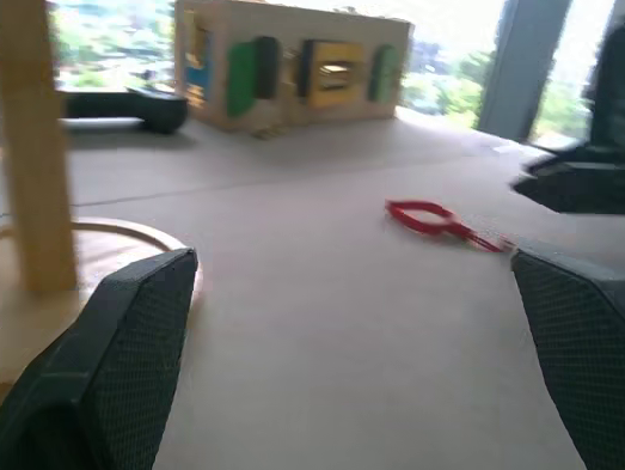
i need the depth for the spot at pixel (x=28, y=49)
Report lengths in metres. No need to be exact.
0.16 metres

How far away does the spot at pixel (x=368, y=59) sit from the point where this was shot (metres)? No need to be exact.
0.60 metres

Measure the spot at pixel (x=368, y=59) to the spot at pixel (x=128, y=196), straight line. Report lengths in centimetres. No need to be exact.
40 centimetres

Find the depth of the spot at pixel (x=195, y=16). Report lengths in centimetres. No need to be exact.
50 centimetres

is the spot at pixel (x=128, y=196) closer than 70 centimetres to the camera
Yes

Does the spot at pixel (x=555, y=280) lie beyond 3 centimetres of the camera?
Yes

